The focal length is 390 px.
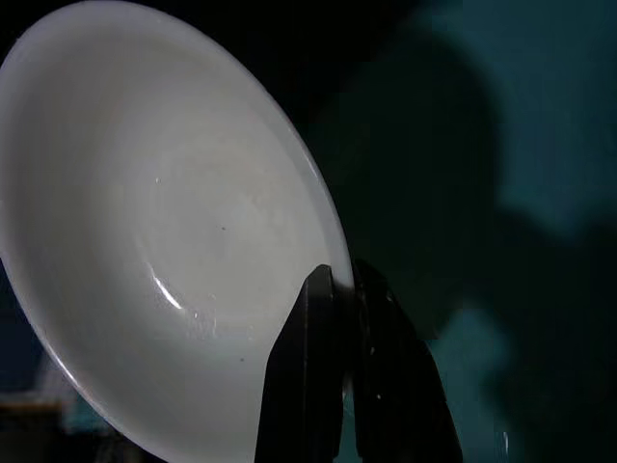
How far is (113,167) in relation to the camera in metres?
0.144

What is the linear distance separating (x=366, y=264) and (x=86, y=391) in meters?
0.131

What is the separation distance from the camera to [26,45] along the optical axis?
4.25 inches

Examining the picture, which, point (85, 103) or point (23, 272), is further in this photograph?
point (23, 272)

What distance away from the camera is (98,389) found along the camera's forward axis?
0.502 ft

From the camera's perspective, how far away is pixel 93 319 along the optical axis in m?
0.162

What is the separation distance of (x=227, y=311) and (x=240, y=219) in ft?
0.128

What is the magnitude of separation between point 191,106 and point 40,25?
0.136 ft

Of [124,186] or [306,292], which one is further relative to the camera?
[124,186]

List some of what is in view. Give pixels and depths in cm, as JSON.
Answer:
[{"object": "white plate", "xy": [165, 222], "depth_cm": 15.2}]

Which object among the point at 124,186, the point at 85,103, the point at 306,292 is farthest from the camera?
the point at 124,186

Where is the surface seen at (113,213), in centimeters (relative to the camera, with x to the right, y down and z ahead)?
(-7.8, -0.5, 15.6)

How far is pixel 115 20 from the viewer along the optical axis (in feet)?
0.299

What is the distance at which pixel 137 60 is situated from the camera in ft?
0.352

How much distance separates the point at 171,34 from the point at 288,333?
0.068 meters

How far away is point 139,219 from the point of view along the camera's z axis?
155 mm

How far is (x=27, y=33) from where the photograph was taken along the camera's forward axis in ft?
0.356

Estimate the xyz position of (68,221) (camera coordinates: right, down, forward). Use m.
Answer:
(-0.095, -0.001, 0.155)
